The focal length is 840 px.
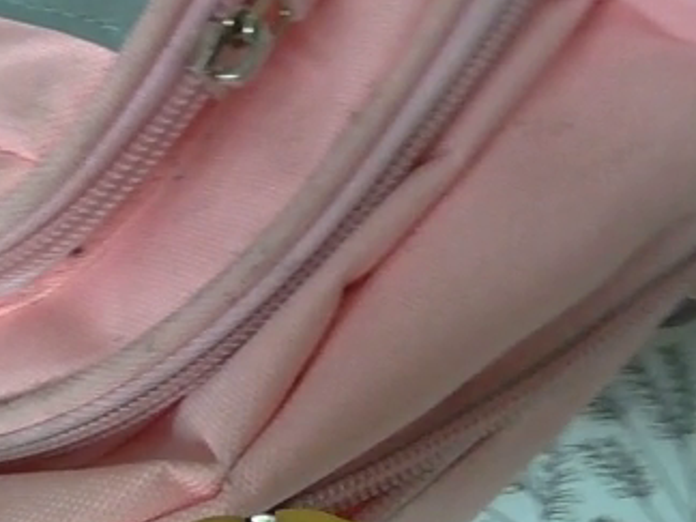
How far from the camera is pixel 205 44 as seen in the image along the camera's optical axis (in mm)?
113

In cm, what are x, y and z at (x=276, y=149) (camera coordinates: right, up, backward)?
(-1.0, 1.6, -11.9)

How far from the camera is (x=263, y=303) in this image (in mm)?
119

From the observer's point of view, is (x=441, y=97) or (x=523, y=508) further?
(x=523, y=508)

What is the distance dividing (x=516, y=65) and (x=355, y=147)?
28mm

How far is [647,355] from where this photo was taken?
0.645 ft

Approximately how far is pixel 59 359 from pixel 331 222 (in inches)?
1.83

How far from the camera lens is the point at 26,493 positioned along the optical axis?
12.1 cm

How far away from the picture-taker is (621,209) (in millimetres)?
125

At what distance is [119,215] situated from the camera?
125 millimetres

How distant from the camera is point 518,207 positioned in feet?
0.406

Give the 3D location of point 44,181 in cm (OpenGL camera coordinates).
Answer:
(-4.4, 1.2, -11.7)

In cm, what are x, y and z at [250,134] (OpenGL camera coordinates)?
(-1.4, 1.8, -12.1)

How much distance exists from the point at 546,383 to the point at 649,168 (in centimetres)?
3.8

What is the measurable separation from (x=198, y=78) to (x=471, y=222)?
0.145 feet

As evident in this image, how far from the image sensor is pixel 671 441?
0.633 feet

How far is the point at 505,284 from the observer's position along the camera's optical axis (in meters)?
0.123

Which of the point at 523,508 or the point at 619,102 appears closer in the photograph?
the point at 619,102

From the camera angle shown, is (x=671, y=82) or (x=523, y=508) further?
(x=523, y=508)

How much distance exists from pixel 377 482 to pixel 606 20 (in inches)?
3.00

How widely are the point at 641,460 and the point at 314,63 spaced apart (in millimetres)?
123
